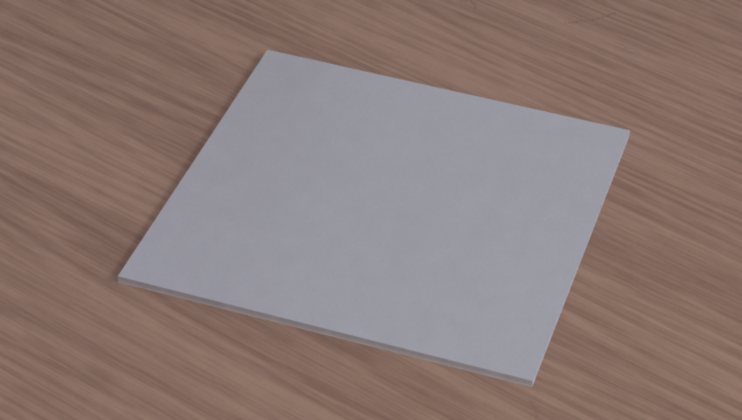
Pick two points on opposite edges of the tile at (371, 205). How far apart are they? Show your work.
Real size ≈ 10.3 cm
Endpoints: (194, 160), (581, 258)
Size in pixels = √((581 − 194)² + (258 − 160)²) = 399 px
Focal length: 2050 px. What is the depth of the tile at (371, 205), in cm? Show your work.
Distance from the camera = focal length × real size / size in pixels = 2050 × 10.3 / 399 = 52.9 cm
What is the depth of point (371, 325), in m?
0.483
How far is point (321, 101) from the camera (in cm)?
55.2
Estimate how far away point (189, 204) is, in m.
0.515
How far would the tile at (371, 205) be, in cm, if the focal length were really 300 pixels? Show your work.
Distance from the camera = focal length × real size / size in pixels = 300 × 10.3 / 399 = 7.7 cm
